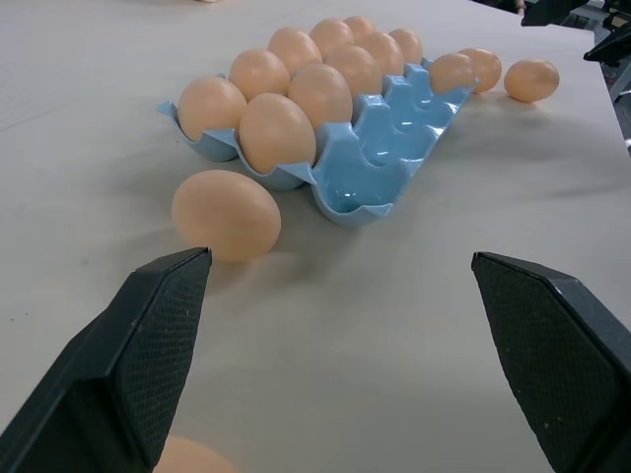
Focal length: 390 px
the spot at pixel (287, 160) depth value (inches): 8
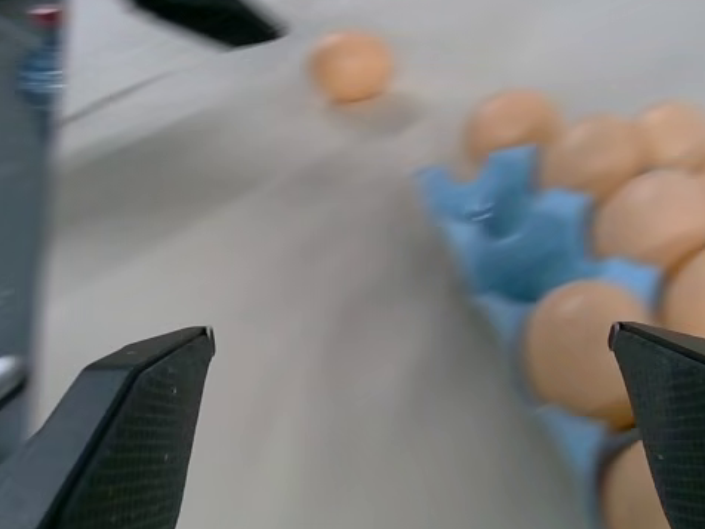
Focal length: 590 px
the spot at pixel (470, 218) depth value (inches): 11
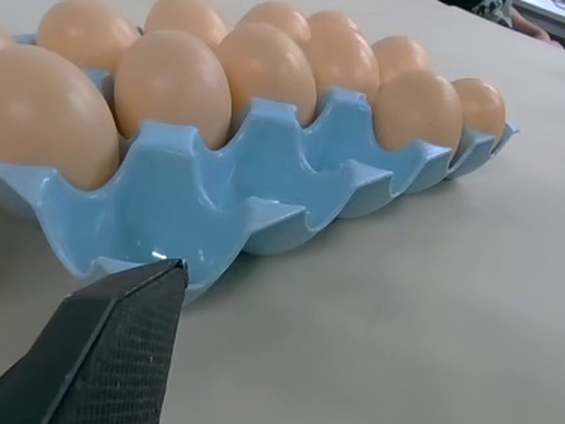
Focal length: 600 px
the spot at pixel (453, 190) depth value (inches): 12
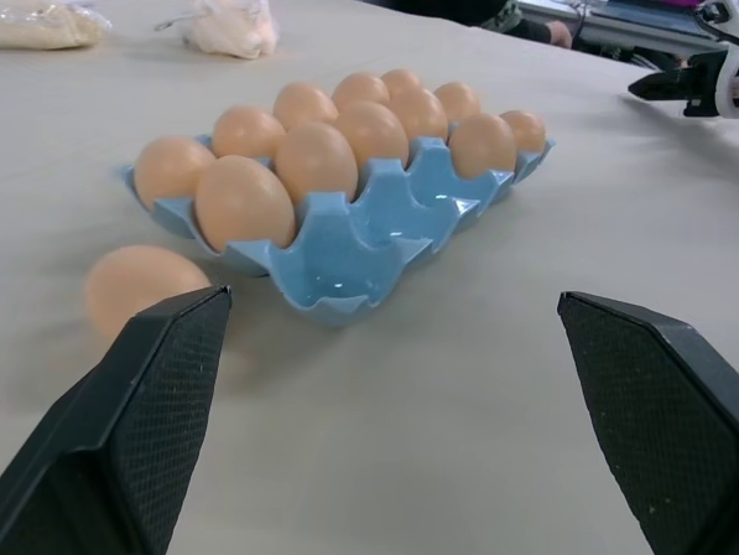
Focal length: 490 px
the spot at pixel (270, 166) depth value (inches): 9
